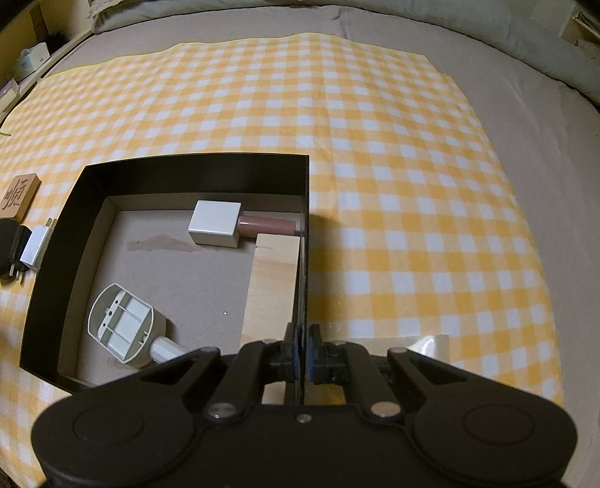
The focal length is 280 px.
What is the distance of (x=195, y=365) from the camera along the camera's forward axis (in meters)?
0.074

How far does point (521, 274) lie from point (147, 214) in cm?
39.3

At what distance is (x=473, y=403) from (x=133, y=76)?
0.630m

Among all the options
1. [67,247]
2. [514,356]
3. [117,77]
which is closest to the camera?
[67,247]

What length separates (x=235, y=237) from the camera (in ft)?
0.715

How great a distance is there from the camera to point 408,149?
297mm

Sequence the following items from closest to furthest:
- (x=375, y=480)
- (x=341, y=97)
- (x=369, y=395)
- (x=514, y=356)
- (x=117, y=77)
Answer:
1. (x=375, y=480)
2. (x=369, y=395)
3. (x=514, y=356)
4. (x=341, y=97)
5. (x=117, y=77)

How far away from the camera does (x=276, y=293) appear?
19.6cm

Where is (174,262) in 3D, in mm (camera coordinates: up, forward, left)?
(-2, 222, 113)

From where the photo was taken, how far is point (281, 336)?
18.2 centimetres

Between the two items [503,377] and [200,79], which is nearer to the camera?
[503,377]

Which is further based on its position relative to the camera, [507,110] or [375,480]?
[507,110]

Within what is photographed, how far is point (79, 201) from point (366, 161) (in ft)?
0.943

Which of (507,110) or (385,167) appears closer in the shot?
(385,167)

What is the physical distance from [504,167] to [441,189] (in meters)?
0.150

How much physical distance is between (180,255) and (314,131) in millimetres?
201

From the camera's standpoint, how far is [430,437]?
0.044 meters

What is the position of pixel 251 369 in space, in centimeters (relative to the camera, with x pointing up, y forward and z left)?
(-3.0, 7.2, 1.5)

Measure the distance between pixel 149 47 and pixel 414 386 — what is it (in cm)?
76.6

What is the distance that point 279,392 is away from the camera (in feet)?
0.516

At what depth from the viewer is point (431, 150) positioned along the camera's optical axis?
0.988ft

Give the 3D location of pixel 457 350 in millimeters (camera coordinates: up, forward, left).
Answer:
(-75, 202, -128)

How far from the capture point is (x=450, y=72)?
0.426 metres
